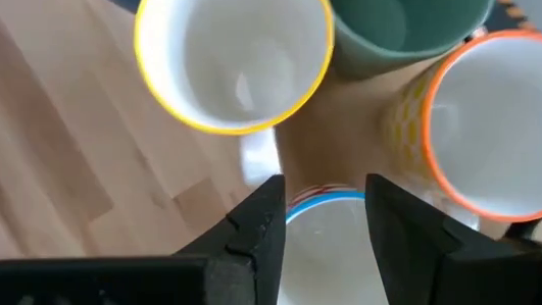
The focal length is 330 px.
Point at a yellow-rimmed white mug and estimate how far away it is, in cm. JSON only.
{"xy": [254, 75], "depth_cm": 24.6}
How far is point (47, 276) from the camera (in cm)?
3.5
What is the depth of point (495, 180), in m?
0.181
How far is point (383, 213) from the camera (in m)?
0.087
